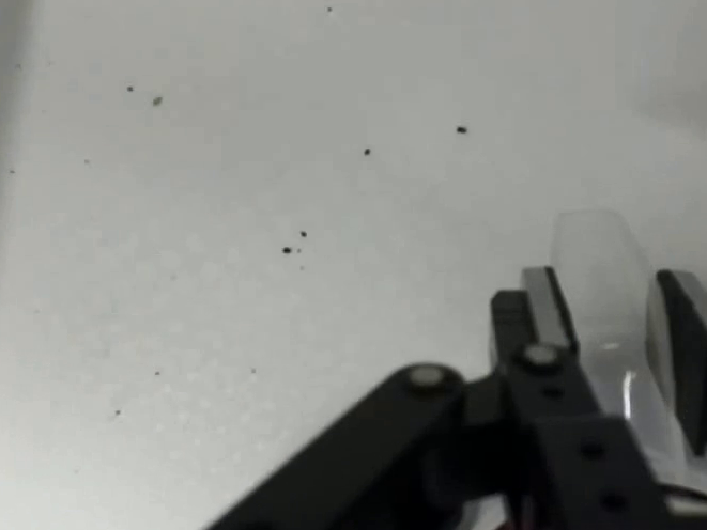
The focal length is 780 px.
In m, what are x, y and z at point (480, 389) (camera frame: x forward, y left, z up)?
(0.128, -0.021, -0.021)

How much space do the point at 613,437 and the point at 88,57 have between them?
0.831 feet

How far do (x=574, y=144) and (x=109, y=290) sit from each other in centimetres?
18.2

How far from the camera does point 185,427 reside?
0.314 metres

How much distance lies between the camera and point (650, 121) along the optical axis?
23.4cm

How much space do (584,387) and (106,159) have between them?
228 millimetres

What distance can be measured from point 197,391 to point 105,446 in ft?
0.160

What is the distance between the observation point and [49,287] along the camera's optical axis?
32.0 centimetres

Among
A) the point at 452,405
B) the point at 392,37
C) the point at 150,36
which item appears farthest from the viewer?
the point at 150,36

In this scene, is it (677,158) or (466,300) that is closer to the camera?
(677,158)

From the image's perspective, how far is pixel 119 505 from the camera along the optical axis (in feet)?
1.088

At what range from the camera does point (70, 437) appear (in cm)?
33.2

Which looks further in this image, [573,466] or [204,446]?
[204,446]

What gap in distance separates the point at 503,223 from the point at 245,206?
92 mm

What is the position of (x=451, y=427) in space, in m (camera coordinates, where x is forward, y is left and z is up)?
(0.115, -0.015, -0.024)

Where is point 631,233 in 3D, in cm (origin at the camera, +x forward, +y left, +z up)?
(24.2, -8.9, 1.0)

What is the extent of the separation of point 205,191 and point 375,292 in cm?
7.1

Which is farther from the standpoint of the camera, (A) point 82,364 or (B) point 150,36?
(A) point 82,364

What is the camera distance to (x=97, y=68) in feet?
0.966

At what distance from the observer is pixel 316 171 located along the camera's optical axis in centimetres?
27.4

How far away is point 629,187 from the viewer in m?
0.240

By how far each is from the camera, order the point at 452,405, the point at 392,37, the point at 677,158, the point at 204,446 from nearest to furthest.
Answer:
the point at 452,405, the point at 677,158, the point at 392,37, the point at 204,446

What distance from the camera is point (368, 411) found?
11.5cm
